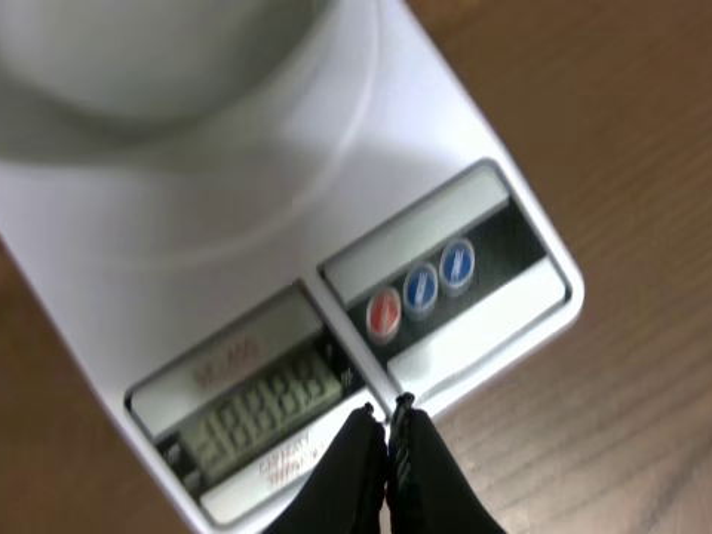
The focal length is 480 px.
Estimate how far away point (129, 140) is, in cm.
12.9
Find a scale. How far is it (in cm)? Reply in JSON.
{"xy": [292, 260], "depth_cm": 15.4}
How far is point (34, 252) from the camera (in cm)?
15.3
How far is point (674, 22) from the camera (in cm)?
18.5
